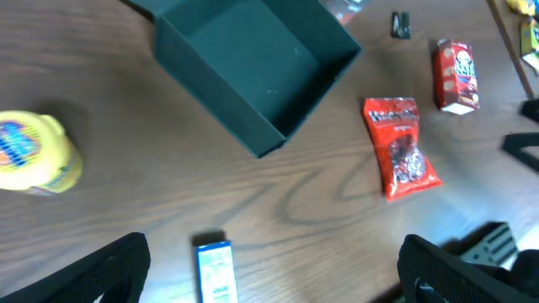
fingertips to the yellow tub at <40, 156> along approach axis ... 101 millimetres.
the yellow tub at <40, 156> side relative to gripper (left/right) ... Left.
